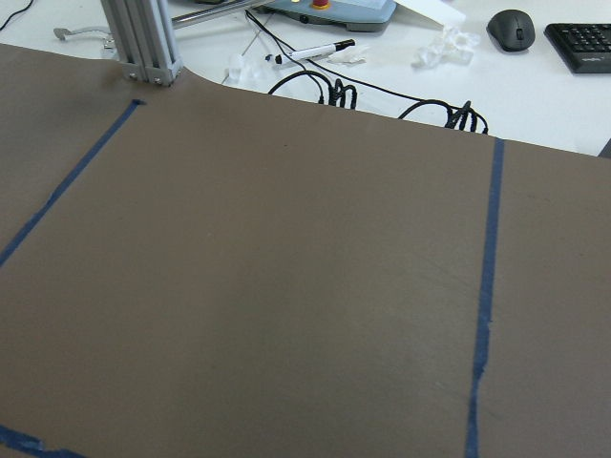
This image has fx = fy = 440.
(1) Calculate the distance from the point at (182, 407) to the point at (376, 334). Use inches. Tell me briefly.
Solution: The distance from the point at (182, 407) to the point at (376, 334) is 5.9 inches.
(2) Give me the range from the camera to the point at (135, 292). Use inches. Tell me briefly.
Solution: Along the camera's viewing axis, the point at (135, 292) is 14.1 inches out.
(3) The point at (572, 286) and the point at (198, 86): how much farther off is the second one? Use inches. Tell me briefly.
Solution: The depth of the point at (198, 86) exceeds that of the point at (572, 286) by 6.1 inches.
